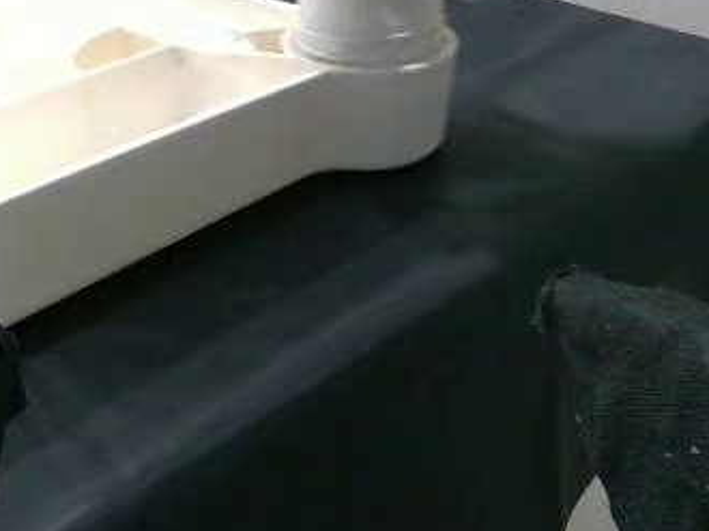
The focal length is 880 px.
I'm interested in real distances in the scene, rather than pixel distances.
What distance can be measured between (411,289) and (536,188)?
0.07 meters

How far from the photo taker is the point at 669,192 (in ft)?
1.09

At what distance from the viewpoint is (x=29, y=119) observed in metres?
0.26

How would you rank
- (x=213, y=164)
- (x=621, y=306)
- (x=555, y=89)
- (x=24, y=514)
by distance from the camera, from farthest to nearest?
(x=555, y=89) > (x=213, y=164) > (x=24, y=514) > (x=621, y=306)

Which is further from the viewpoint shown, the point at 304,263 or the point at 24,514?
the point at 304,263

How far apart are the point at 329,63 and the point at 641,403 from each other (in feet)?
0.70

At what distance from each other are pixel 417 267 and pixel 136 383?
88mm

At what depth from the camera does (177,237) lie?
0.835 ft

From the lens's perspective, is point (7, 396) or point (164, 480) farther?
point (164, 480)

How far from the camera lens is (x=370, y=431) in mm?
235

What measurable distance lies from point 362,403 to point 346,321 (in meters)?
0.02

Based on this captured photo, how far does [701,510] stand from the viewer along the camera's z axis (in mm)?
81

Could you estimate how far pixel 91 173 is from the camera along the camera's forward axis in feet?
0.73

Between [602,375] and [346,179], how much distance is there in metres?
0.21

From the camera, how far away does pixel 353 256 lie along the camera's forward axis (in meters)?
0.26

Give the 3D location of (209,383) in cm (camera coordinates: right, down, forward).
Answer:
(-3.5, 2.9, 21.3)

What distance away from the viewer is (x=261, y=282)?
0.24m

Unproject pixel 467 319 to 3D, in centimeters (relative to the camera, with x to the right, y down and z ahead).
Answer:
(3.1, 1.5, 25.3)

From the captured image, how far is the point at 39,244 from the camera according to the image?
21.8cm

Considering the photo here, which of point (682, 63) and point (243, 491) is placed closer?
point (243, 491)

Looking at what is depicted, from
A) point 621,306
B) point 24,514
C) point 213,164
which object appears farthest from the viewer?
point 213,164

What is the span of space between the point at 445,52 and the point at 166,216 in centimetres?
11.3

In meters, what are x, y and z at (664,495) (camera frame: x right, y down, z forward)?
(0.028, 0.021, 0.086)
